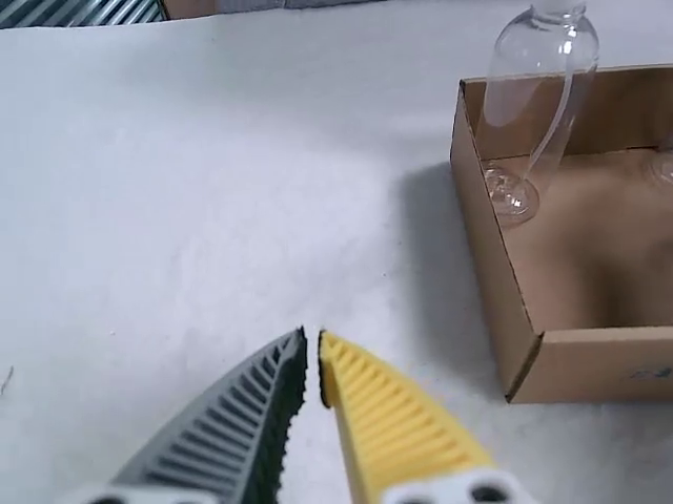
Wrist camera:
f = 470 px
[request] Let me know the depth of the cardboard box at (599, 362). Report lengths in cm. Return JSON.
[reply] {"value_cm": 16}
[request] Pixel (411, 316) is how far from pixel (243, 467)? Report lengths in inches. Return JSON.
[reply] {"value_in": 6}
